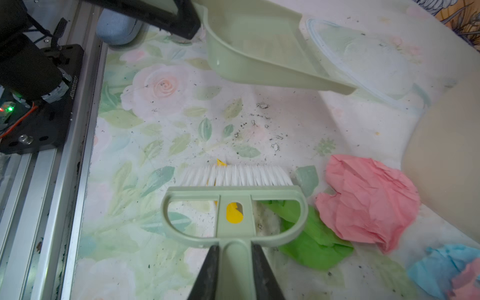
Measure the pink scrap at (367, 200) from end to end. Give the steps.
Actual span: about 8.8 cm
Opposite edges: (354, 241), (381, 162)
Span in pixels = sqrt((381 - 354)^2 + (241 - 162)^2) = 83 px
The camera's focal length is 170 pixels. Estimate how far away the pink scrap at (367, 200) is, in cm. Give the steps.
Distance = focal length * actual span / span in pixels = 170 * 8.8 / 83 = 18.0 cm
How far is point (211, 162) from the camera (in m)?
0.218
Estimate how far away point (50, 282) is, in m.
0.163
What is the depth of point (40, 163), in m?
0.216
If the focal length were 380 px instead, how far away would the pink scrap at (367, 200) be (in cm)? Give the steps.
Distance = focal length * actual span / span in pixels = 380 * 8.8 / 83 = 40.3 cm
